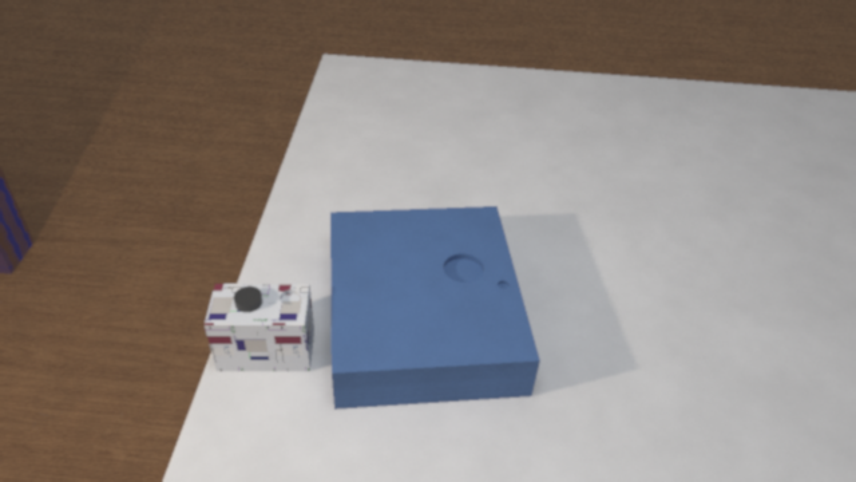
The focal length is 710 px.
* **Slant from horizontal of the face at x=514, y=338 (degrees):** 0
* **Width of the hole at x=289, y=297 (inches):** 0.7
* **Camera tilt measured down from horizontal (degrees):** 42
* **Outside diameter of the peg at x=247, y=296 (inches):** 0.9
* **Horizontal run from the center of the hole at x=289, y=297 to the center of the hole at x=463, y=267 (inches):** 6.1
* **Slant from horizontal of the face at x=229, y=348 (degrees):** 90
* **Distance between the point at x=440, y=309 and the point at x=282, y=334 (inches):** 5.1
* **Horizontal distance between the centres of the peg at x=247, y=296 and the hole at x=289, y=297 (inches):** 1.3
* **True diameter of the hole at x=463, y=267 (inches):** 1.4
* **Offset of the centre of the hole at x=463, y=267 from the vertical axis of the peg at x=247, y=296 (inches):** 7.4
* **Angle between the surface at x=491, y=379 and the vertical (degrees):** 0
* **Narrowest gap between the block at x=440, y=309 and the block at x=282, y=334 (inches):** 0.7
